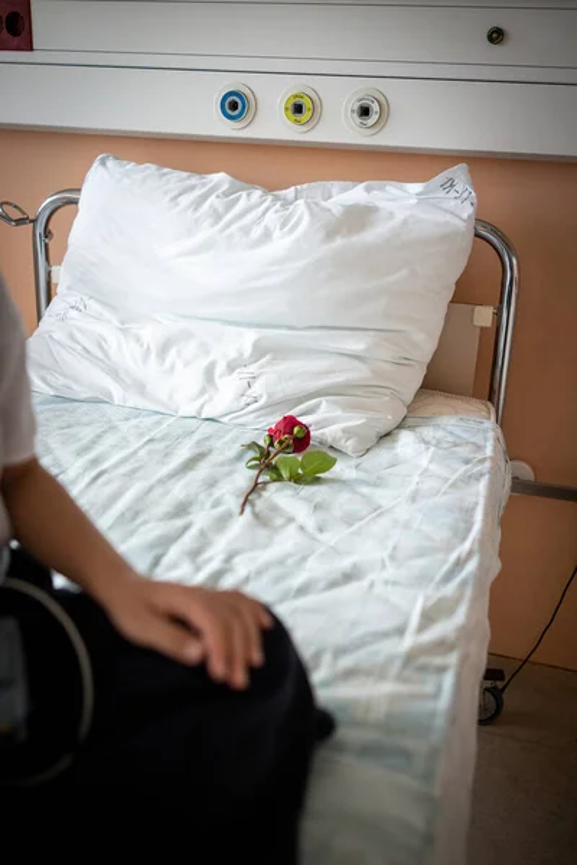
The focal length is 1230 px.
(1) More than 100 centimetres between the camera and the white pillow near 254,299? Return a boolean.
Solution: True
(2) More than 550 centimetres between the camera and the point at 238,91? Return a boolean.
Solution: False
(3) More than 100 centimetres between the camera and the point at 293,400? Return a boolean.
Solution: True
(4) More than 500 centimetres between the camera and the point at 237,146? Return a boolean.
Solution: False
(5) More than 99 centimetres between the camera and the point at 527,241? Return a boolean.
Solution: True
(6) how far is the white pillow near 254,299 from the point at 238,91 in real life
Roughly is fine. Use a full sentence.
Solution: Between the point at 238,91 and the white pillow near 254,299, the distance is 49 centimetres.
